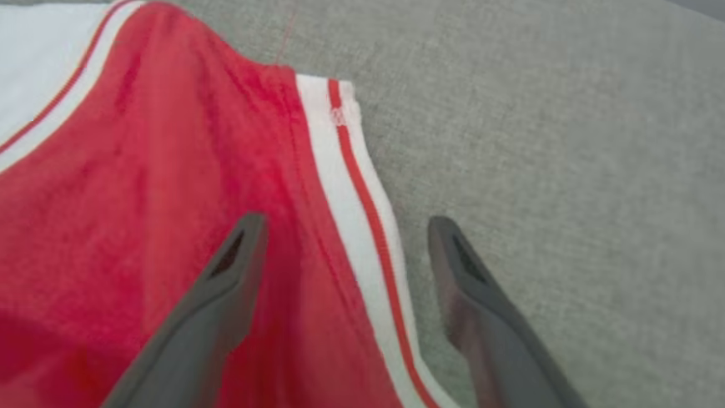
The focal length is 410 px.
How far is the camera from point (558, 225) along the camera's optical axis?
12.2cm

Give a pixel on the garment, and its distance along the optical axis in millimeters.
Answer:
(69, 241), 111 millimeters

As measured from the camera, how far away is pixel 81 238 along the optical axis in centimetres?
11.2

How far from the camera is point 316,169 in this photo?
12.1 centimetres

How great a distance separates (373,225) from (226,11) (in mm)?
96

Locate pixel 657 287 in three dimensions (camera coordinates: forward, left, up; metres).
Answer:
(0.117, -0.085, -0.024)

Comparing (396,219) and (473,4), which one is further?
(473,4)

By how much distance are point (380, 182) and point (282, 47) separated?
6.0cm

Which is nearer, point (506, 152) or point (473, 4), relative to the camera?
point (506, 152)

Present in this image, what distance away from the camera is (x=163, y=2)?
14.1cm

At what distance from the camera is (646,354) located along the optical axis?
112 millimetres

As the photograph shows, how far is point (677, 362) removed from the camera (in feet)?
0.365

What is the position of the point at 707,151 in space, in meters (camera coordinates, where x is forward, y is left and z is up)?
(0.134, -0.113, 0.017)

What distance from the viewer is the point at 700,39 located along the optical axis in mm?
153

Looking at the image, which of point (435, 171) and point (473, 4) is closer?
point (435, 171)

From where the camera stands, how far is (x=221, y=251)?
8.8cm

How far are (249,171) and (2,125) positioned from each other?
87 millimetres

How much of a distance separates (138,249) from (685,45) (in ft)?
0.661
